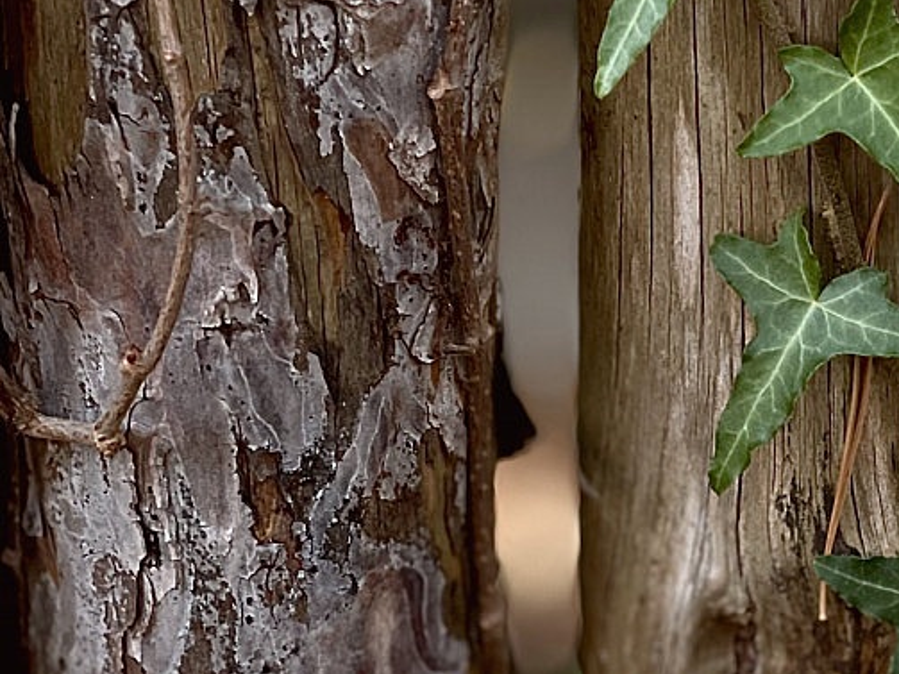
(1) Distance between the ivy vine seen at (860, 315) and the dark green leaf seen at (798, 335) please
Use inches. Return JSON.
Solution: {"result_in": 0.5}
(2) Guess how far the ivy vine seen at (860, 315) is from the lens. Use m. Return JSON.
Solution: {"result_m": 0.418}
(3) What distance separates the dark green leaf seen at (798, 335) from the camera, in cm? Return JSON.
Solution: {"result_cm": 42.1}
